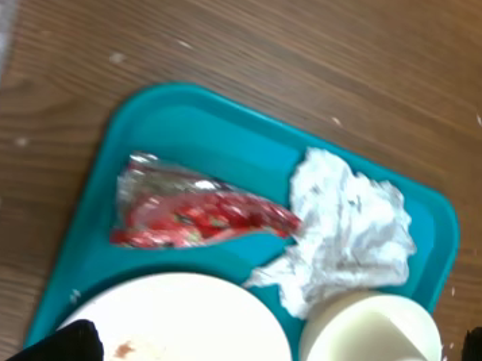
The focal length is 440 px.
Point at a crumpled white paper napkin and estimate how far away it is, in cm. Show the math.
Pixel: (349, 227)
Opposite edges: (313, 310), (370, 179)
Size in the image = √((370 - 313)² + (310 - 179)²) = 143 px
Real size ≈ 11.4 cm
Depth = focal length · real size / size in the image = 440 · 11.4 / 143 = 35.1 cm
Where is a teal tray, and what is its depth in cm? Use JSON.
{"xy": [228, 134], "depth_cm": 32.4}
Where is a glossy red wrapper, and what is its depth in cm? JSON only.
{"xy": [193, 212], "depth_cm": 29.5}
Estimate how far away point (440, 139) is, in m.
0.39
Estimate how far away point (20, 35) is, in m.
0.28
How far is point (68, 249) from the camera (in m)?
0.29
